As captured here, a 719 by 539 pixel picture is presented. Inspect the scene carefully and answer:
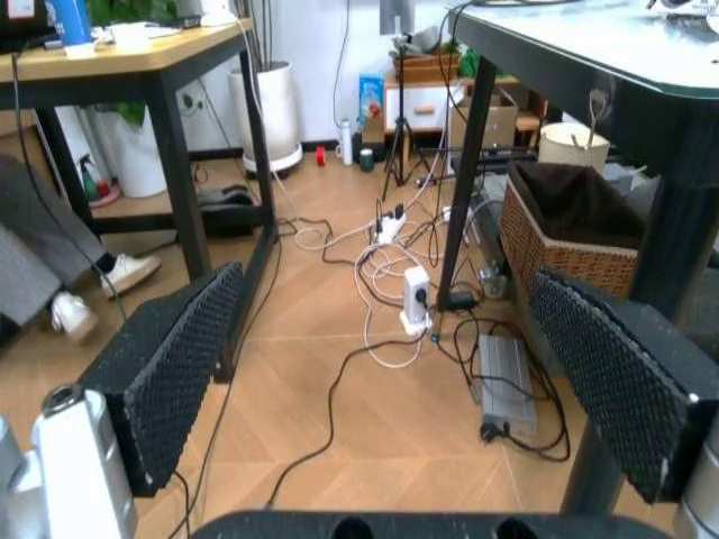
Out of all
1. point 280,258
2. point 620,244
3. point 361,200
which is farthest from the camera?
point 361,200

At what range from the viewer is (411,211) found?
1923 mm

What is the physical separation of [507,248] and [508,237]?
0.030m

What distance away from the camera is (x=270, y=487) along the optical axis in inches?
36.04

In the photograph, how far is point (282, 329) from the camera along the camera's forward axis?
4.379 feet

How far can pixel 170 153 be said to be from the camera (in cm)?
86.4

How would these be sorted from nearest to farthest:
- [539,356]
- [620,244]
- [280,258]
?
[620,244] < [539,356] < [280,258]

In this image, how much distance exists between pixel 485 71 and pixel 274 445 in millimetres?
892

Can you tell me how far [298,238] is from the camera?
1800 mm

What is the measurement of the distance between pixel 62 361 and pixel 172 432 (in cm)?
156.2

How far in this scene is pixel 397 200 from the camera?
6.690 ft

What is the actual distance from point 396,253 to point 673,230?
1.356 meters

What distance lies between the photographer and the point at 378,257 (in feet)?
5.348

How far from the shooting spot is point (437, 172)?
2.245 metres

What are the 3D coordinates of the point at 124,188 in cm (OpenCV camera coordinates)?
(-149.8, -39.4, 229.6)

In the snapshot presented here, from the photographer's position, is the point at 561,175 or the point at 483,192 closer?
the point at 561,175

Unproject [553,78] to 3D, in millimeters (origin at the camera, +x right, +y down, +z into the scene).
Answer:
(185, -138, 345)

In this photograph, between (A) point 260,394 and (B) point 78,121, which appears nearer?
(A) point 260,394

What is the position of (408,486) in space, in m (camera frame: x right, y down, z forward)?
(0.122, 0.401, 0.898)

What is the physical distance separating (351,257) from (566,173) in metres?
0.883

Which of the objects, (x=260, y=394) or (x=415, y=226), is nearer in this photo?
(x=260, y=394)

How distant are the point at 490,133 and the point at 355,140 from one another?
87.2 centimetres

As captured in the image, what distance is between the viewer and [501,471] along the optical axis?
0.912 meters
